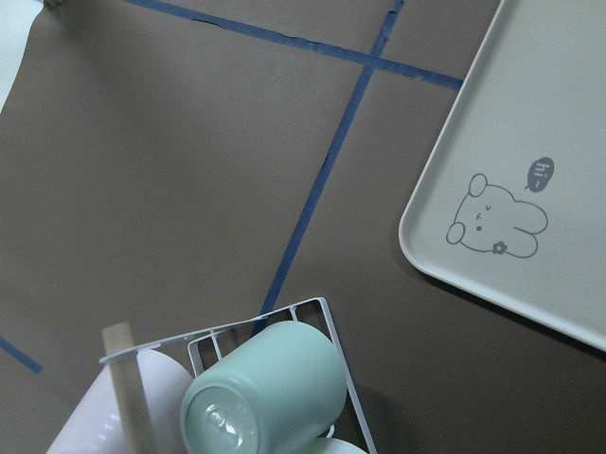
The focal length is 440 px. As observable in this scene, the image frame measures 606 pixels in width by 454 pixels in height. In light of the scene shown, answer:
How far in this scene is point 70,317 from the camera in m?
0.470

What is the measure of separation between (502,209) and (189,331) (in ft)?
0.944

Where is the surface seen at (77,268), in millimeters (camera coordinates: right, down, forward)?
(-241, 41, 469)

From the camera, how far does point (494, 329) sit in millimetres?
311

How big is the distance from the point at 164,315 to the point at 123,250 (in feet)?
0.266

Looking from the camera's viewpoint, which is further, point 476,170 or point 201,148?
point 201,148

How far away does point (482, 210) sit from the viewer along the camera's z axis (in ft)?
1.034

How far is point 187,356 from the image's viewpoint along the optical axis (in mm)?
413

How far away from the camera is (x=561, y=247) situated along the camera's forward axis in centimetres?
29.5

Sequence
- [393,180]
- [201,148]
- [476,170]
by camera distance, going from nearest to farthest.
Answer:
1. [476,170]
2. [393,180]
3. [201,148]

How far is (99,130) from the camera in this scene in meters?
0.463

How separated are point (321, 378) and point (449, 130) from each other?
0.199 metres

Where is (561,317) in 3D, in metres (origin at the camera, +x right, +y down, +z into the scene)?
(0.172, 0.059, 0.293)

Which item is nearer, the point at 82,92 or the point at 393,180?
the point at 393,180

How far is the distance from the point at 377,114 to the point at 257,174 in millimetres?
115

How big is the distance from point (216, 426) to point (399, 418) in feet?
0.558

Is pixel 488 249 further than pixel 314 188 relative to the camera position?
No

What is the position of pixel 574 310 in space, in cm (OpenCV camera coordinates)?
(17.9, 5.4, 29.0)

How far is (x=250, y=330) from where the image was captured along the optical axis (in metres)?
0.386

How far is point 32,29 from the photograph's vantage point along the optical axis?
0.508 metres

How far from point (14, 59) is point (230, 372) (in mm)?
500

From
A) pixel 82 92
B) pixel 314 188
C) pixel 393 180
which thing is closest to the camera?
pixel 393 180

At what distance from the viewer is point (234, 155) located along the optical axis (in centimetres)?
39.9
